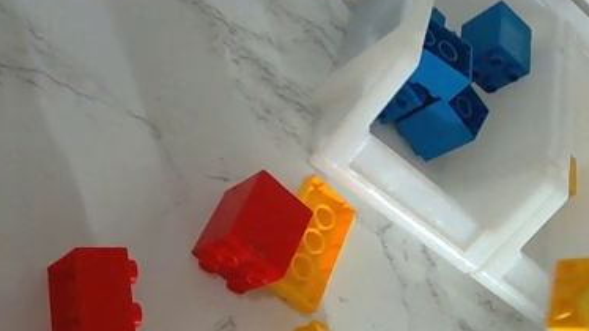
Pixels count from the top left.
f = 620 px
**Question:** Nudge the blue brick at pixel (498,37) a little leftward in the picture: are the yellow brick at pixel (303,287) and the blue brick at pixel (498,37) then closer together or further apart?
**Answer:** Closer together

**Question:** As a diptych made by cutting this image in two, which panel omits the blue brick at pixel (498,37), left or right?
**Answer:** Left

